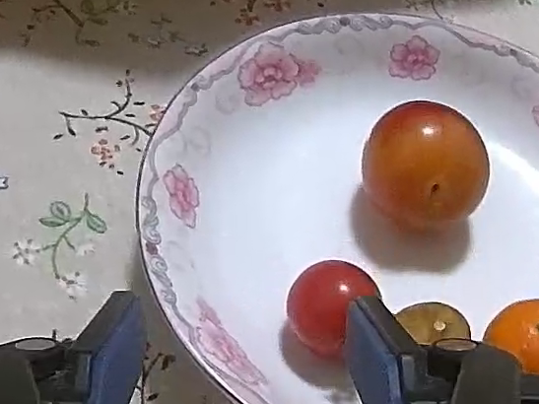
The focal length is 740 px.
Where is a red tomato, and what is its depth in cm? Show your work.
Pixel: (320, 296)
Edge pixels: (302, 342), (350, 264)
Apparent size = sqrt((350 - 302)^2 + (342 - 264)^2) = 92 px
True size: about 2.6 cm
Depth = focal length * true size / apparent size = 740 * 2.6 / 92 = 20.9 cm
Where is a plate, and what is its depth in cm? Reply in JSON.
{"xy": [249, 189], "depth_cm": 25.5}
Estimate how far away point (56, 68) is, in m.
0.302
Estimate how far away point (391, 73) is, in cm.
29.0
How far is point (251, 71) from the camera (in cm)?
27.0
